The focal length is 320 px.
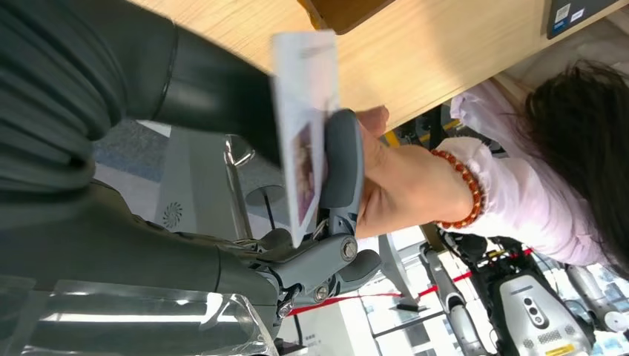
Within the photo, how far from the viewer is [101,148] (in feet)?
4.637
